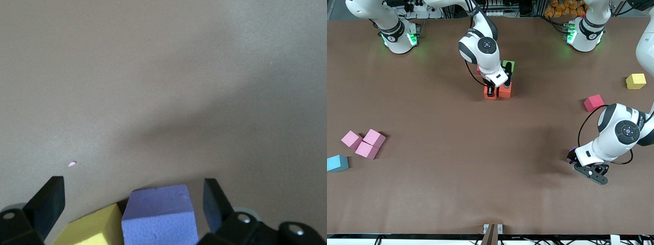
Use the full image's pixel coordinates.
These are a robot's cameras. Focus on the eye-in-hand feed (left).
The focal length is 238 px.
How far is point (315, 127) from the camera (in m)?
0.243
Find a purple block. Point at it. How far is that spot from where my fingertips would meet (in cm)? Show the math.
Where the fingertips would meet: at (134, 190), depth ≈ 16.4 cm
Purple block: at (159, 215), depth ≈ 19.2 cm
Forward = object depth − fingertip depth = 19.2 − 16.4 = 2.8 cm
Right of the fingertips ≈ 1.9 cm
Down from the fingertips ≈ 3.1 cm
Distance = √(forward² + right² + down²) = √(2.8² + 1.9² + 3.1²) = 4.6 cm
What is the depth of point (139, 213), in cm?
20.1
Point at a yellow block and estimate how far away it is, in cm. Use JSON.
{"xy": [95, 226], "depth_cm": 21.3}
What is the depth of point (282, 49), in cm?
24.5
